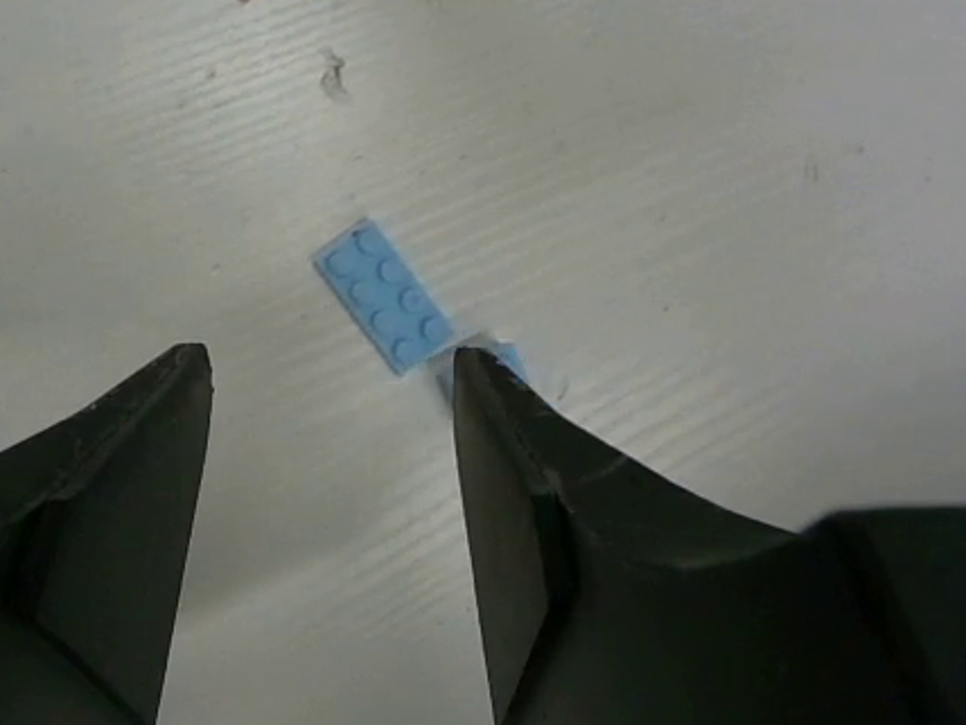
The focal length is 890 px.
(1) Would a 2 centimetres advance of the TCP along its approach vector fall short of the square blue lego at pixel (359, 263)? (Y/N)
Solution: Y
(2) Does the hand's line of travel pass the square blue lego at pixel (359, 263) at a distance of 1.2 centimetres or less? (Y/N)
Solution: N
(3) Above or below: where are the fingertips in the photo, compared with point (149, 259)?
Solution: below
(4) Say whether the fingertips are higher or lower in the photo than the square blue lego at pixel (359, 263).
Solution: lower
